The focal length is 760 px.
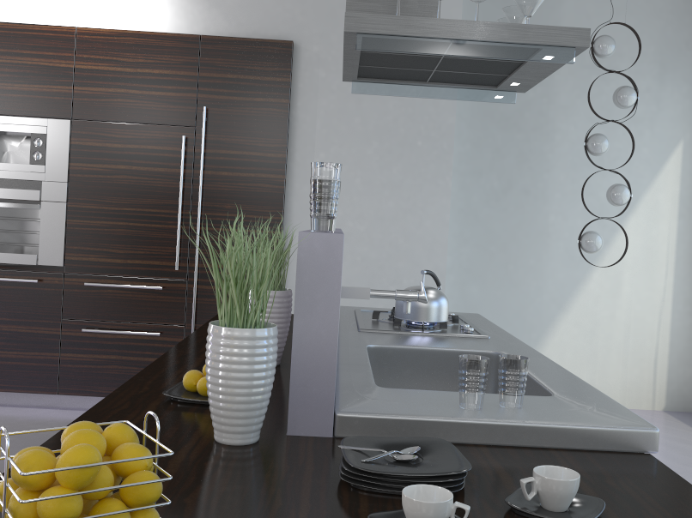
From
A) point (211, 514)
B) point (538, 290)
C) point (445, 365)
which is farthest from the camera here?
point (538, 290)

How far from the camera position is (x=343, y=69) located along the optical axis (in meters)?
3.47

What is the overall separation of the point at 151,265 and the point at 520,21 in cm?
290

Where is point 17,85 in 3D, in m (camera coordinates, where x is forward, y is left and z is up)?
(4.93, 2.12, 1.12)

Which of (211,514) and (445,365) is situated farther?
(445,365)

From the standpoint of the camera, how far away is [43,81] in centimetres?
493

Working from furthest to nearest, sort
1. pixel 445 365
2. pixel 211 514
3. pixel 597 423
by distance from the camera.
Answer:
pixel 445 365, pixel 597 423, pixel 211 514

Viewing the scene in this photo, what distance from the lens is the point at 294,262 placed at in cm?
506

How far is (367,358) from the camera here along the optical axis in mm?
2377

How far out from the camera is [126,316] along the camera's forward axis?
5005mm

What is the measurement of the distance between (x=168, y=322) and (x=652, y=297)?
12.1ft

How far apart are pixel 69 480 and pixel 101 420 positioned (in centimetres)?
75

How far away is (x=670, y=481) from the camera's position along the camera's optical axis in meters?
1.50

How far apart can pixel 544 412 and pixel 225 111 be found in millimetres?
3654

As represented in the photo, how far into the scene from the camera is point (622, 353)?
5.98m

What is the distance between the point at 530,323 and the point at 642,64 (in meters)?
2.21

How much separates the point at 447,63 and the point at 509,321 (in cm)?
314

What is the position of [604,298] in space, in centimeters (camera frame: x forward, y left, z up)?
(596, -204, -31)

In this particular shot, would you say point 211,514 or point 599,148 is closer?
point 211,514

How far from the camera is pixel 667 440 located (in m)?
5.11

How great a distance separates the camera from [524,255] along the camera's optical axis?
5.94 metres

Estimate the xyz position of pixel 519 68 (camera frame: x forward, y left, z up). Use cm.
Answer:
(322, -74, 81)

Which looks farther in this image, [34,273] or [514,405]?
[34,273]
